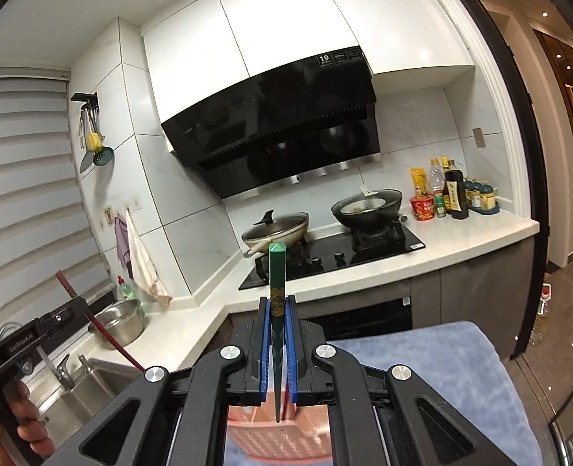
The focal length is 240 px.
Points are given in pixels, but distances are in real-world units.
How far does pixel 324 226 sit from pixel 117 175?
108.1 cm

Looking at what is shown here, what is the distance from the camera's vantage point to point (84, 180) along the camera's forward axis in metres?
0.88

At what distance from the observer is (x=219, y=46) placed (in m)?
0.80

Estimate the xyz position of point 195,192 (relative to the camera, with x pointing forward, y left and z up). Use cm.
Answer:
(113.9, 45.0, 20.4)

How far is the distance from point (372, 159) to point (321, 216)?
0.42 m

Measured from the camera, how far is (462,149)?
3.535ft

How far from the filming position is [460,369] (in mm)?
321

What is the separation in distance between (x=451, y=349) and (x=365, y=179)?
1.01 m

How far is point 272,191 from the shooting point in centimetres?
134.6

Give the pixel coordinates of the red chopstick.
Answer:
[107, 336]

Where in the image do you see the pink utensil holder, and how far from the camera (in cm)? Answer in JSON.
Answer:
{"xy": [277, 440], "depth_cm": 25.2}

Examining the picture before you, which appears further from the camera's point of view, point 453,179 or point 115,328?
point 453,179

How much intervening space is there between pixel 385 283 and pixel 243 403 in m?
0.79

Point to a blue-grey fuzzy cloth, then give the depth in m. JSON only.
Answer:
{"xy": [454, 393], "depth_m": 0.277}

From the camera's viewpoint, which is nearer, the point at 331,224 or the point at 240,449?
the point at 240,449

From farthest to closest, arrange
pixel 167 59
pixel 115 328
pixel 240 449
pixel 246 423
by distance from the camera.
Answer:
pixel 167 59 > pixel 115 328 > pixel 240 449 > pixel 246 423

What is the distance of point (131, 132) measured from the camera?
2.547 ft

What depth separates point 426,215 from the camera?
105.5 centimetres

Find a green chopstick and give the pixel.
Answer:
(277,267)

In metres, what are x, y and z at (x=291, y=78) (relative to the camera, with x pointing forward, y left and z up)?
(0.803, -0.025, 0.595)

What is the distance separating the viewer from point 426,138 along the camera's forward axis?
1.11m
